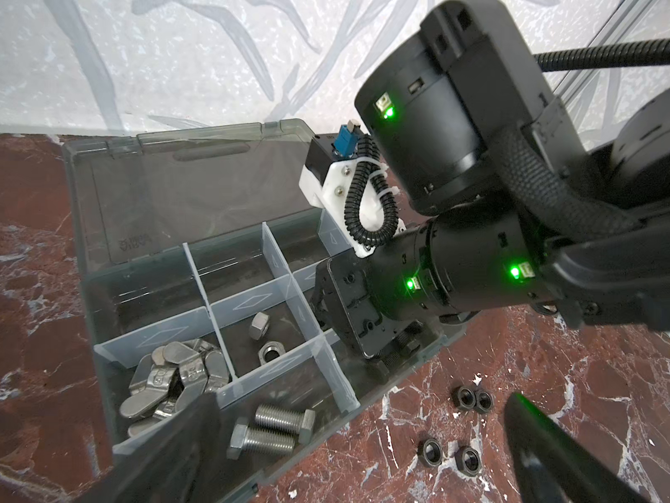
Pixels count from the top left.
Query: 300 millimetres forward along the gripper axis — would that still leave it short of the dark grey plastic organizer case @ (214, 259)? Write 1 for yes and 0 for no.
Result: 0
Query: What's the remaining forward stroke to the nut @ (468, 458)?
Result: 101 millimetres
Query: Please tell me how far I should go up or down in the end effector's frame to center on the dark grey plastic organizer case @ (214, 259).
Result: 51 millimetres down
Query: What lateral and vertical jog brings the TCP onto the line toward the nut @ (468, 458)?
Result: 105 millimetres to the right; 210 millimetres down
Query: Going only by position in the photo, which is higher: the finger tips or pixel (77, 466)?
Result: The finger tips
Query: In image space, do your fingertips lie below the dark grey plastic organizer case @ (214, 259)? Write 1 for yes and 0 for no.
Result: 1
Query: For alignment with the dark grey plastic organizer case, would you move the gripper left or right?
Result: Left
